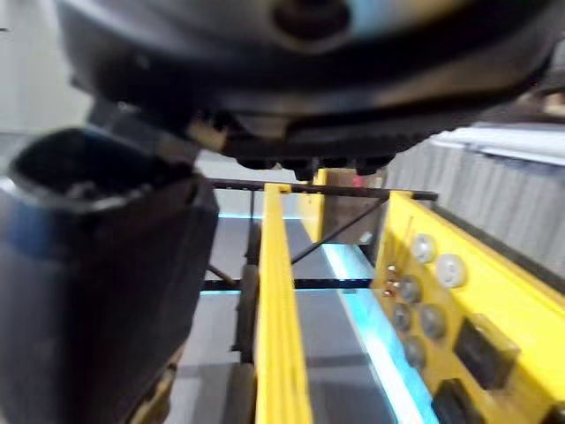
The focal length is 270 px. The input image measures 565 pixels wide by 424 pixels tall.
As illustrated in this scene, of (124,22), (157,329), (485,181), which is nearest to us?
(124,22)

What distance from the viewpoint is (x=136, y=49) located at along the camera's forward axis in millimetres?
45

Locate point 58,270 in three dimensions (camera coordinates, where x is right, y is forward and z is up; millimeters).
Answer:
(-36, 41, -8)

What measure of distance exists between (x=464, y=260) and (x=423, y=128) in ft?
2.611

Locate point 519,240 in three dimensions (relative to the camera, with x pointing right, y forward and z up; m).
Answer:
(0.648, 0.749, -0.067)

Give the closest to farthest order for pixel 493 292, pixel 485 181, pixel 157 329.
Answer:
pixel 157 329
pixel 493 292
pixel 485 181

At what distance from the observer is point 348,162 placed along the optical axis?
95 mm

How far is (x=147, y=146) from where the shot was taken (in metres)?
0.051

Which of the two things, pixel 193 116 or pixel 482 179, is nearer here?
pixel 193 116

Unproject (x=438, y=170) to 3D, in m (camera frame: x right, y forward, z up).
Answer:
(0.592, 1.058, 0.185)

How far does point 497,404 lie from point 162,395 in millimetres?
811

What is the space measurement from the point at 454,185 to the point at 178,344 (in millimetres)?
1126

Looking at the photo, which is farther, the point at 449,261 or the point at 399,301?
the point at 399,301

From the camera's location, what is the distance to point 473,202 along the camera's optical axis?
0.899 meters

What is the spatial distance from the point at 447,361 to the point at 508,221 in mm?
442

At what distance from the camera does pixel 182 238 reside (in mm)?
60

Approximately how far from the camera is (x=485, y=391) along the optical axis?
621 millimetres

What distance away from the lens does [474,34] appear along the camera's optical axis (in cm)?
4.4

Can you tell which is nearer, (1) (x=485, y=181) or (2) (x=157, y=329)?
(2) (x=157, y=329)

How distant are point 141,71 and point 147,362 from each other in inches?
2.46

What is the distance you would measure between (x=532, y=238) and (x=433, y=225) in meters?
0.238

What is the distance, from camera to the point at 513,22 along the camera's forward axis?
1.68 inches

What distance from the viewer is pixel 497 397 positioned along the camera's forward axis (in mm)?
592
